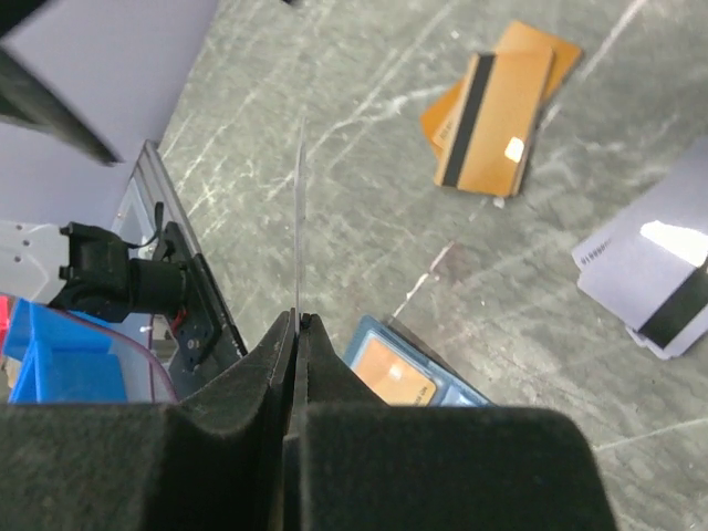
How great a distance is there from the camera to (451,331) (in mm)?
304

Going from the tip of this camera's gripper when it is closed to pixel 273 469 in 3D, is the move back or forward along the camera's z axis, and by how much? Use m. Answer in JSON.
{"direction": "back", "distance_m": 0.090}

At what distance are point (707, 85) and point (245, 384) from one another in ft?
0.826

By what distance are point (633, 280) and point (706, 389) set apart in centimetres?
5.4

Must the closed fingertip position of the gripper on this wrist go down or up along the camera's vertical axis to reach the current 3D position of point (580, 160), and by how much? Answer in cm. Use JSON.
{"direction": "up", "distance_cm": 7.4}

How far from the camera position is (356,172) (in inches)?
15.13

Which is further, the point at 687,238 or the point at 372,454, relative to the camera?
the point at 687,238

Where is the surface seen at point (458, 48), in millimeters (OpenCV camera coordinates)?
(71, -148, 331)

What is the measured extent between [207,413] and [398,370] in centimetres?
24.8

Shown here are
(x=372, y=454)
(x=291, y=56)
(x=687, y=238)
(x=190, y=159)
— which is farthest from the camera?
(x=190, y=159)

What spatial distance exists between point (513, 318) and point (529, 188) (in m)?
0.074

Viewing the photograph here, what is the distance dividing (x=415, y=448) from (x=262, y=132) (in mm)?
496

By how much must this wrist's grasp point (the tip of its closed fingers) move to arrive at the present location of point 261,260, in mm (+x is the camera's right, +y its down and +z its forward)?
(-73, -23, 314)

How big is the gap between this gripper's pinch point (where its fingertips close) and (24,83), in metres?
0.103

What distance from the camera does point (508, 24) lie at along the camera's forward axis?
30.4 cm

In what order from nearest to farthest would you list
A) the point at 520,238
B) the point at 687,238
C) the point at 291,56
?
the point at 687,238 < the point at 520,238 < the point at 291,56

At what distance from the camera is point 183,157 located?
24.72 inches

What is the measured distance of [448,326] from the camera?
30.7 centimetres

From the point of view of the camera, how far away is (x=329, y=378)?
0.297ft

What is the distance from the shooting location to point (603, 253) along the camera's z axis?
0.248 metres

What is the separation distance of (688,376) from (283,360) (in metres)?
0.201

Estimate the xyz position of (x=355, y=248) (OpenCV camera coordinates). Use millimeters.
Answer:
(1, -13, 374)

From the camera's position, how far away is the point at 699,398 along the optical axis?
215 millimetres

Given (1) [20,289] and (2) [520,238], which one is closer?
(2) [520,238]

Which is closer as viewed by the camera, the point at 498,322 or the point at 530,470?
the point at 530,470

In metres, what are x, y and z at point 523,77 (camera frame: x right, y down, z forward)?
(0.098, -0.109, 0.286)

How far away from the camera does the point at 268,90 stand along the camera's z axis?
498mm
